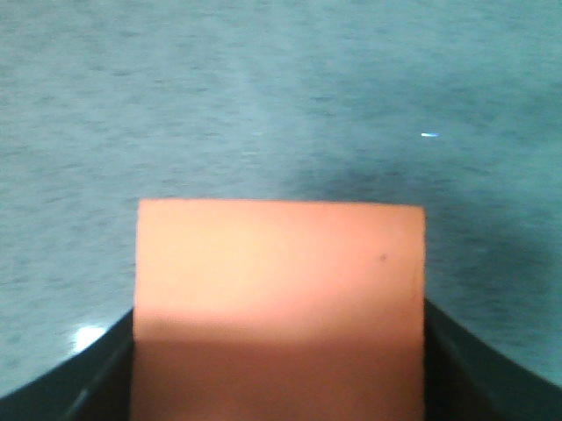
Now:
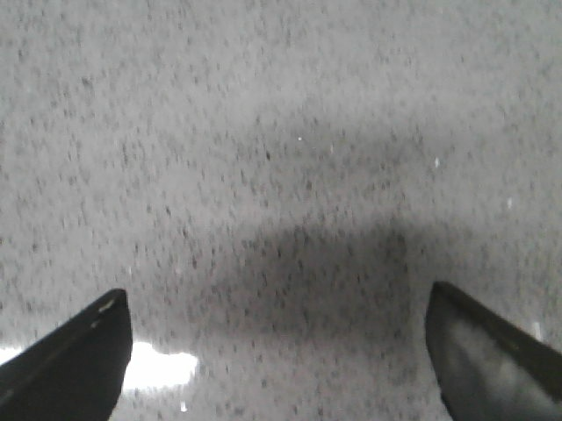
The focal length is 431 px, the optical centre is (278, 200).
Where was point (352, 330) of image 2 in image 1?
out of view
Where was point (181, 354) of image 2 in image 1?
out of view
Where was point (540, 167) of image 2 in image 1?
out of view
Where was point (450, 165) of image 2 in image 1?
out of view
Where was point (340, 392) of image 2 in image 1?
out of view
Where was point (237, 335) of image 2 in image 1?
out of view
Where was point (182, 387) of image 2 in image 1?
out of view
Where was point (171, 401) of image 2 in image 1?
out of view
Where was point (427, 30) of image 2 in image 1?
out of view
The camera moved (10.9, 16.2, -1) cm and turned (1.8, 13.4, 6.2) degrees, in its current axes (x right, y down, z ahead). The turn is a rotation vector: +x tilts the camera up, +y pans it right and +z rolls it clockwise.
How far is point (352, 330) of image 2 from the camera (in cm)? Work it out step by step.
Same point in image 1: out of view, so can't triangulate
Estimated depth ≈ 22.2 cm
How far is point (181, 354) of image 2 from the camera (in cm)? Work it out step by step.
Same point in image 1: out of view, so can't triangulate
Estimated depth ≈ 21.0 cm
